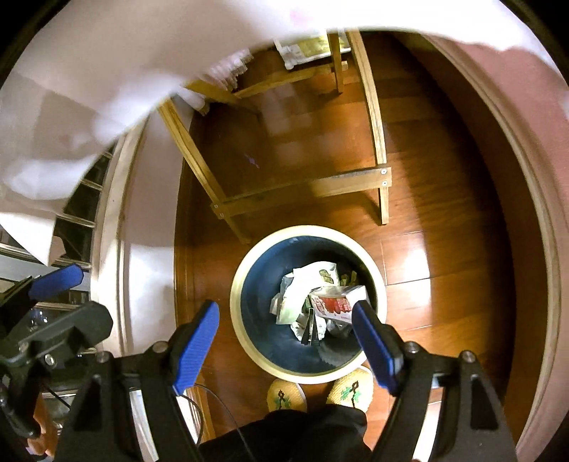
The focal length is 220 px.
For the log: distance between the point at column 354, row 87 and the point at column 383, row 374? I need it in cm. 87.8 cm
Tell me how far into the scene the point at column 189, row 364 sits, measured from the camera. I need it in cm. 7.4 cm
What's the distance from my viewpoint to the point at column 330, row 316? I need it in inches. 14.4 in
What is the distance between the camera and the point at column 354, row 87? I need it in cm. 62.7 cm
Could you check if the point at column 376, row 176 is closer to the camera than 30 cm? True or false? False
